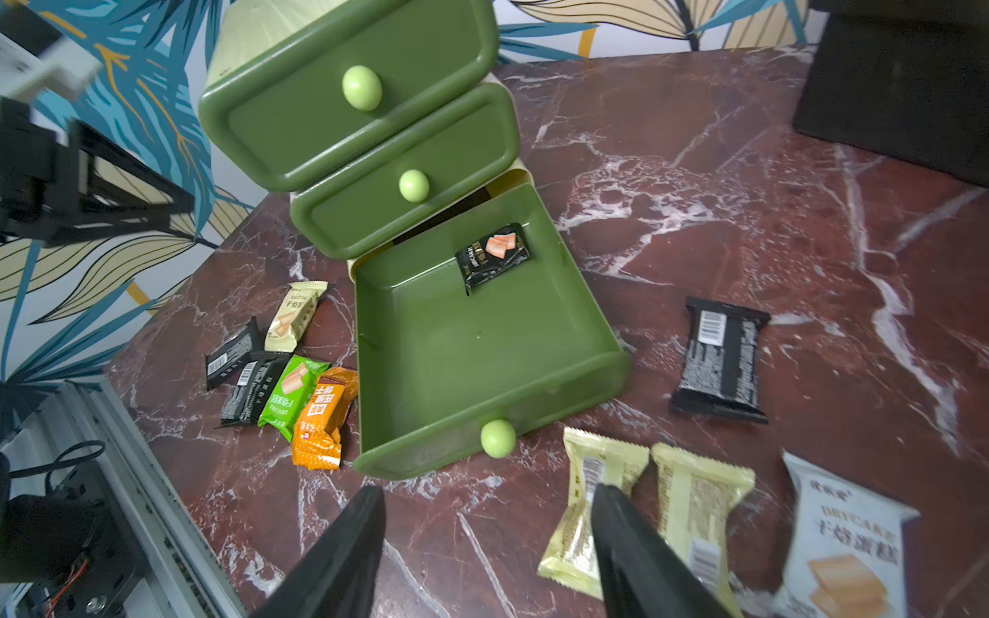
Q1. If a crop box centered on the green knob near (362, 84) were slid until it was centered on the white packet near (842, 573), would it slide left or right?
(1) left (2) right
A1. 2

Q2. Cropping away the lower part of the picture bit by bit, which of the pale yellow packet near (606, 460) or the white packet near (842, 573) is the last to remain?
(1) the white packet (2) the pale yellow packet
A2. 2

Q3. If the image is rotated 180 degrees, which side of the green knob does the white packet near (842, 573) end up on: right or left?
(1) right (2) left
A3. 2

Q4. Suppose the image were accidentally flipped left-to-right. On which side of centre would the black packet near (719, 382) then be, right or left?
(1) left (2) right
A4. 1

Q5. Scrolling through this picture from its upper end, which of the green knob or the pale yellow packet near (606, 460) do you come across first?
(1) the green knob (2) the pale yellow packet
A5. 1

